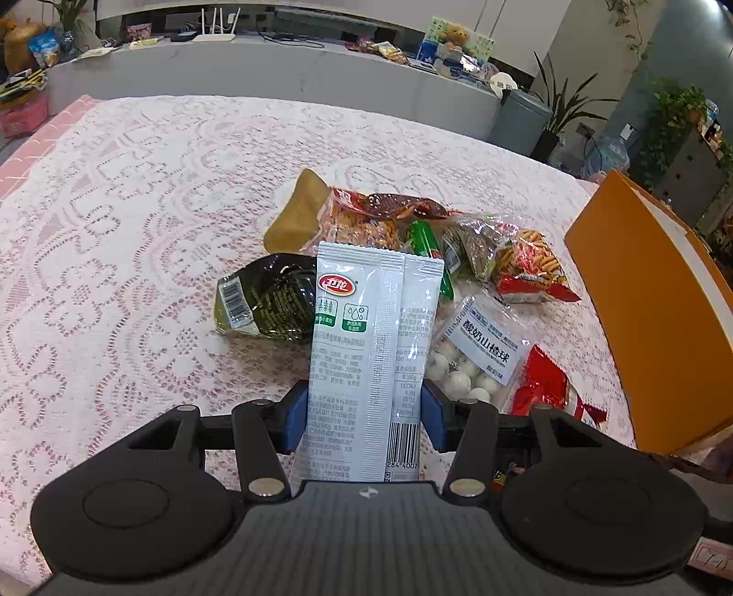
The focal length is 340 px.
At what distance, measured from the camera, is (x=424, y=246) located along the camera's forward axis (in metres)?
0.26

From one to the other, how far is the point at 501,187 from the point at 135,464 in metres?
0.47

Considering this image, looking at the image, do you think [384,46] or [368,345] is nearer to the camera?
[368,345]

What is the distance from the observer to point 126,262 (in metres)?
0.20

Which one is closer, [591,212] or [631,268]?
[631,268]

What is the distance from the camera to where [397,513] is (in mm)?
54

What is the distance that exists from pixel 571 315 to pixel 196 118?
0.48 meters

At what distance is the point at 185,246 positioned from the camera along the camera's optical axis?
22.2 centimetres

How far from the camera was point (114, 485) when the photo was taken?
0.05 metres

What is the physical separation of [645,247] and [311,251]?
30.4 centimetres

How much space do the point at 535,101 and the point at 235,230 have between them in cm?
172.6

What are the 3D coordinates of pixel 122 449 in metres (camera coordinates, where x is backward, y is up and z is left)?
(-0.061, -0.034, 0.059)

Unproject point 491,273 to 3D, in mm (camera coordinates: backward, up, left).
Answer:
(-252, 26, -95)

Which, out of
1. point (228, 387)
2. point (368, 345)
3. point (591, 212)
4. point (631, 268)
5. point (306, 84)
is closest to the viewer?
point (368, 345)

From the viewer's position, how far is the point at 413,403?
0.486ft

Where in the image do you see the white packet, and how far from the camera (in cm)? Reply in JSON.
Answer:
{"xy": [374, 349], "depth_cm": 15.0}

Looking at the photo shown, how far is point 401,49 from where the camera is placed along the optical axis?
1465 mm

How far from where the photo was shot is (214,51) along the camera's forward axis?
1.10 metres
